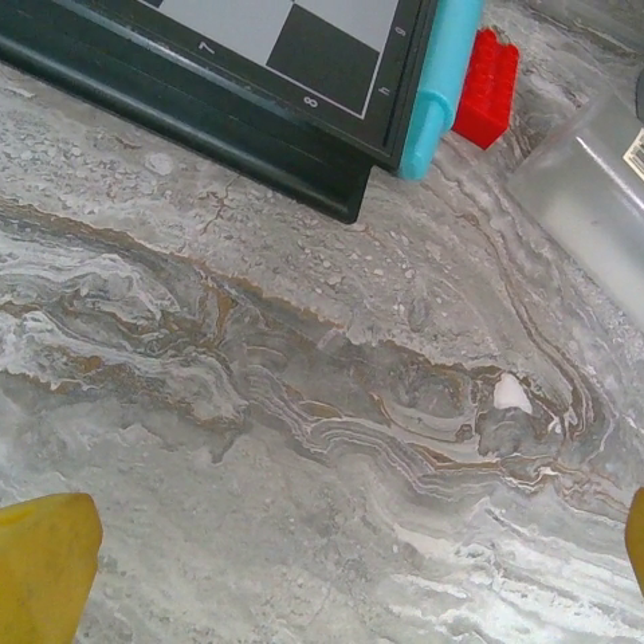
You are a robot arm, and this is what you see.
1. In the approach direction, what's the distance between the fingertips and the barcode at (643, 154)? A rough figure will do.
Approx. 19 centimeters
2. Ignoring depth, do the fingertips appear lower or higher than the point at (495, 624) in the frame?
Higher
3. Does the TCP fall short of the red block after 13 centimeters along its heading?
Yes
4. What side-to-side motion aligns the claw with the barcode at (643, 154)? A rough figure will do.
Right by 14 centimeters
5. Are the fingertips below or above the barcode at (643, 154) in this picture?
Below
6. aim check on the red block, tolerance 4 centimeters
No
